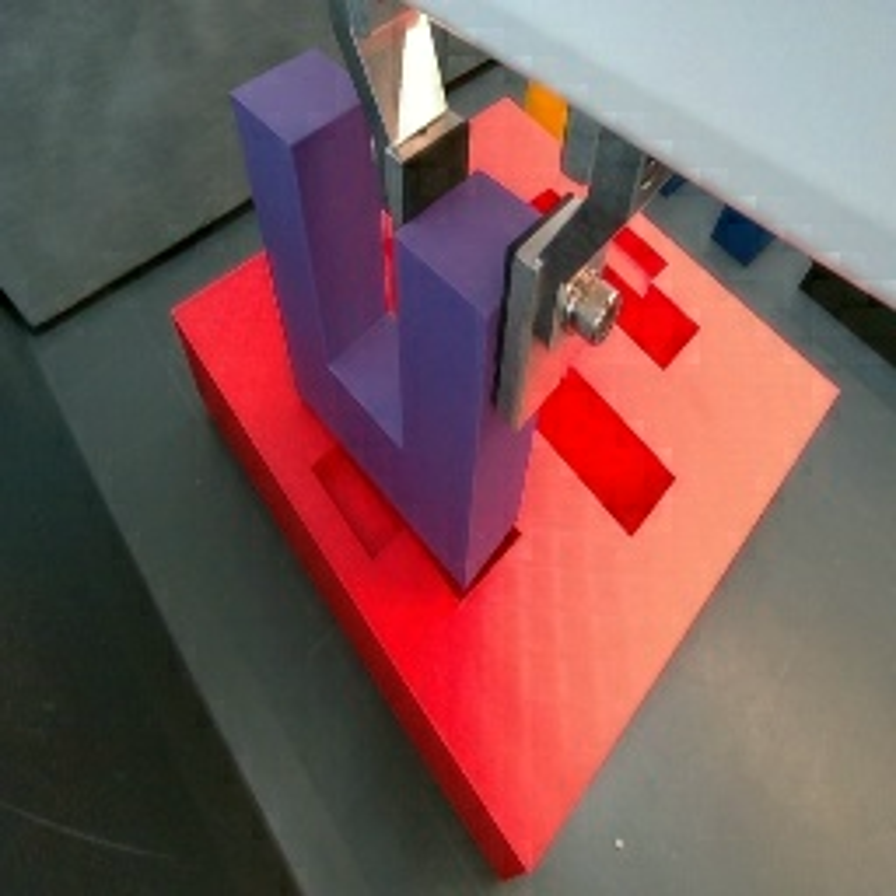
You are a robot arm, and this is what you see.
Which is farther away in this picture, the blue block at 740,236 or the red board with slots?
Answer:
the blue block
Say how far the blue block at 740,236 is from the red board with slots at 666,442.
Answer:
20.0 centimetres
